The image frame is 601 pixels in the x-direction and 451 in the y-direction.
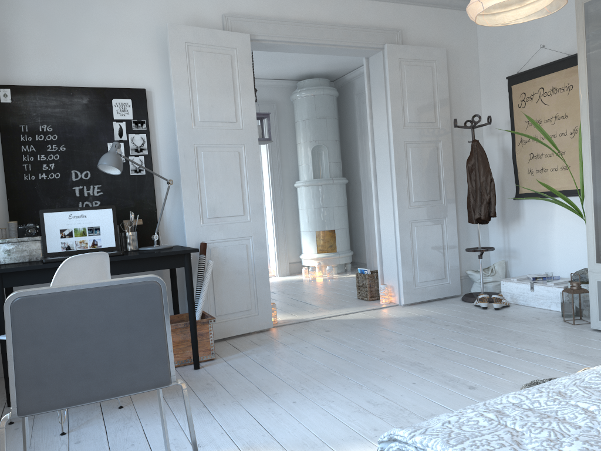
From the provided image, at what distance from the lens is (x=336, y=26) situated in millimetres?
4432

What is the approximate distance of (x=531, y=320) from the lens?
3.86m

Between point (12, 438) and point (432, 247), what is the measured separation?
3623 millimetres

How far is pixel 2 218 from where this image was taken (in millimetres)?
3451

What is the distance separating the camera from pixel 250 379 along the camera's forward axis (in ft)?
9.85

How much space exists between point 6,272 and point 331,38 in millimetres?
3085

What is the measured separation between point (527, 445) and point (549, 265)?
430cm

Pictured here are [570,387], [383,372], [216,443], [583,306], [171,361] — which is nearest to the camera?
[570,387]

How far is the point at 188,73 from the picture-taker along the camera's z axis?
12.5ft

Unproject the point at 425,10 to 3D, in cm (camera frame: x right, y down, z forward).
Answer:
(117, -210, 487)

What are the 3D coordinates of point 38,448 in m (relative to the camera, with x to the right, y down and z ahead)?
(-1.15, 0.93, 2.28)

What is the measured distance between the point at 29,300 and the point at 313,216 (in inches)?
233

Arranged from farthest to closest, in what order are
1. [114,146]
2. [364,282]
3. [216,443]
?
1. [364,282]
2. [114,146]
3. [216,443]

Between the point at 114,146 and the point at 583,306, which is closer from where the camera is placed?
the point at 114,146

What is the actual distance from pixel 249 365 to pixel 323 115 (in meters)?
4.67

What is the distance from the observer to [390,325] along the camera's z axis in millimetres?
4036

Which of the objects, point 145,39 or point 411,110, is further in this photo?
point 411,110

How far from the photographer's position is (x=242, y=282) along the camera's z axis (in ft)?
13.2

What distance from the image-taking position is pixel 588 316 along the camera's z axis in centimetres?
364

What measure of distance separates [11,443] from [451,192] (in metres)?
3.97

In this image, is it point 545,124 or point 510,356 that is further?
point 545,124

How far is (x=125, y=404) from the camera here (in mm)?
2745

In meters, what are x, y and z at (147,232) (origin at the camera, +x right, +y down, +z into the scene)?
(-1.12, -0.02, 3.78)
